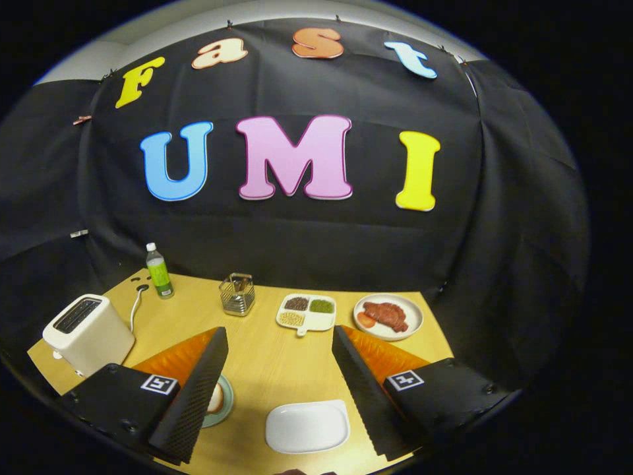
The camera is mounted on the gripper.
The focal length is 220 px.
Range to the surface at (147, 146) (inches)? Estimated at 23.2 in.
Range to the surface at (454, 227) (inches)? Estimated at 28.7 in.
Range to the surface at (209, 151) (inches)? Estimated at 24.1 in.
Range to the surface at (332, 156) (inches)? Estimated at 24.7 in.
Range to the surface at (297, 402) (inches)? Estimated at 11.1 in.
Range to the surface at (252, 390) (inches)? Estimated at 11.8 in.
Let me know the depth of the surface at (447, 162). Use inches. Estimated at 25.4 in.
The surface at (297, 402) from the surface at (454, 227), distance (inches)? Around 32.5 in.
